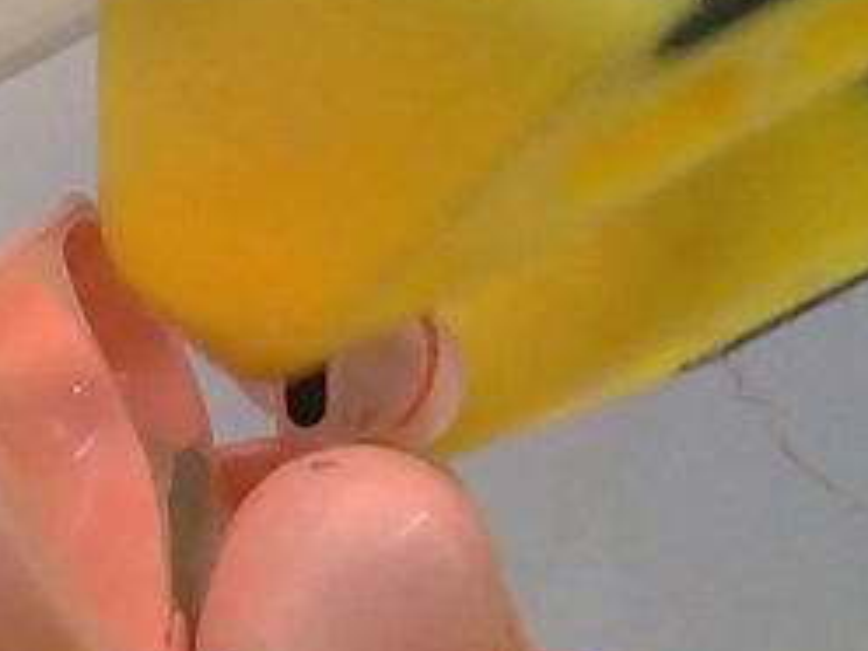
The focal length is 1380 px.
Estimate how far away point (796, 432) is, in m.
0.351
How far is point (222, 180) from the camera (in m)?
0.074
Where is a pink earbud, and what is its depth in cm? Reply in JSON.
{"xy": [358, 610], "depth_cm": 6.4}
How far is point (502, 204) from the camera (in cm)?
6.7
